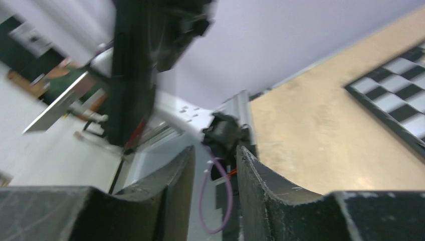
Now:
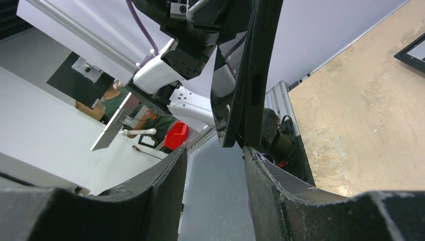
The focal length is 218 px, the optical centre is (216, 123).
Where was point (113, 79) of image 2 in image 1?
[65, 55]
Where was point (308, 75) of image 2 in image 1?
[269, 89]
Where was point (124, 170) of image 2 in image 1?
[60, 158]
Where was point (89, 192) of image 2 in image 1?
[11, 179]
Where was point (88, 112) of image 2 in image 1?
[25, 86]
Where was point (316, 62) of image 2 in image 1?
[278, 79]
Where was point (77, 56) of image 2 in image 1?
[22, 21]
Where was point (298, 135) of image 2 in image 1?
[255, 144]
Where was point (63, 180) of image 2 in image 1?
out of view
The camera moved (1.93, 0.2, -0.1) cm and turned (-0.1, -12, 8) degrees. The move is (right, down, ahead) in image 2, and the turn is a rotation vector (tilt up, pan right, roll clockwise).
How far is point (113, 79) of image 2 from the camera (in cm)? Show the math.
Match in image 1: (65, 55)
Lens distortion: small
Corrected for the turn = (65, 55) rotated by (0.1, 12, -8) degrees = (118, 79)
Parallax in x = 118 - 113 = 5 px, too small to triangulate
Depth ≈ 113.7 cm
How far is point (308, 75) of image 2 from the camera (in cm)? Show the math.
Match in image 1: (269, 89)
Lens distortion: small
Corrected for the turn = (269, 89) rotated by (0.1, 12, -8) degrees = (315, 75)
Parallax in x = 315 - 308 = 7 px, too small to triangulate
Depth ≈ 68.9 cm
